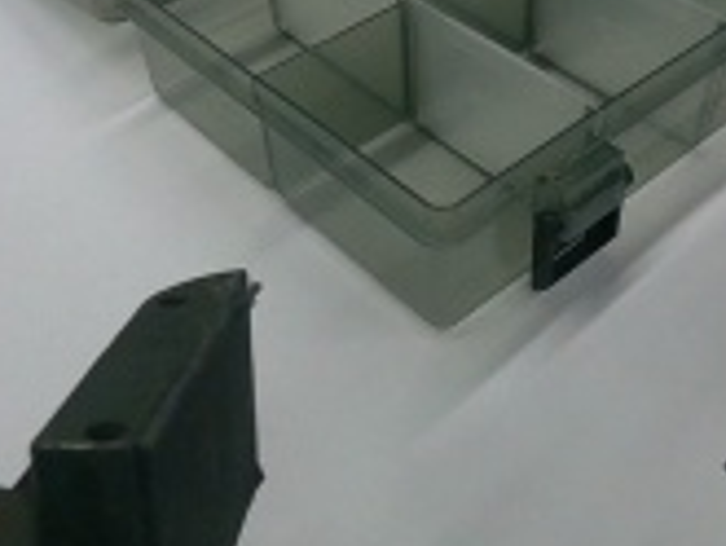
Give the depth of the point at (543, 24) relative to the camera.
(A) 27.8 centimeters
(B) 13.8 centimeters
(A)

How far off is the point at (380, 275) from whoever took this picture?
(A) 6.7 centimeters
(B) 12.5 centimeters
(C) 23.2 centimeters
(C)

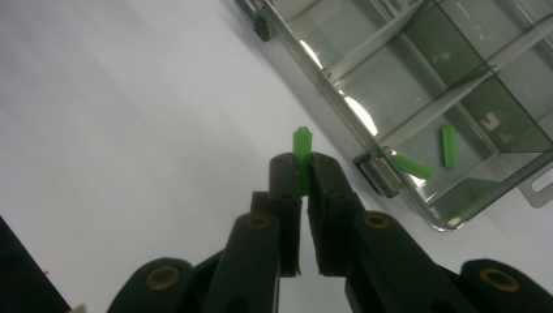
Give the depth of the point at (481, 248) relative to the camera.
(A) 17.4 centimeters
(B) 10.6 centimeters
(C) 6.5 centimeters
(A)

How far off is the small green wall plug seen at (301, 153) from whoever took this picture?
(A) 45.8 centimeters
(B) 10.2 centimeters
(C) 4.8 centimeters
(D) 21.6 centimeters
(B)

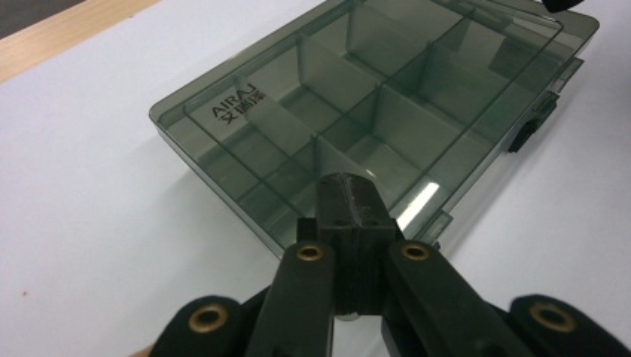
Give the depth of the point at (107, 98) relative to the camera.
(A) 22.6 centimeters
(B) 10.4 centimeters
(A)

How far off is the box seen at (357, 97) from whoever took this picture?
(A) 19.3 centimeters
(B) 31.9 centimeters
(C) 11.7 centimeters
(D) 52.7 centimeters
(A)

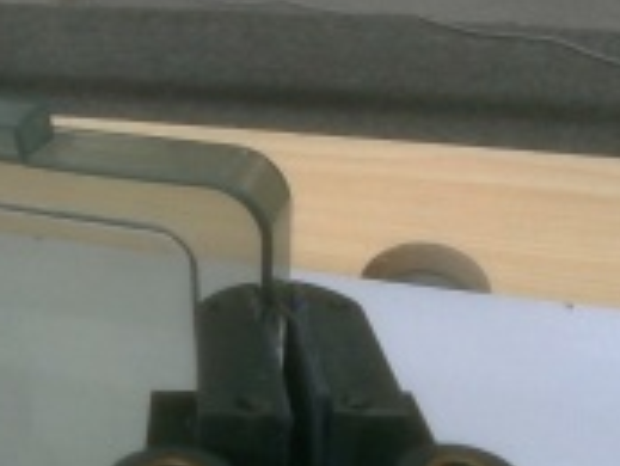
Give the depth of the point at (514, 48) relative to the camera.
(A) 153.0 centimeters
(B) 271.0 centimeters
(A)

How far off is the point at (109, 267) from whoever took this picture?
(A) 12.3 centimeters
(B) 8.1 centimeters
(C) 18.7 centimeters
(A)

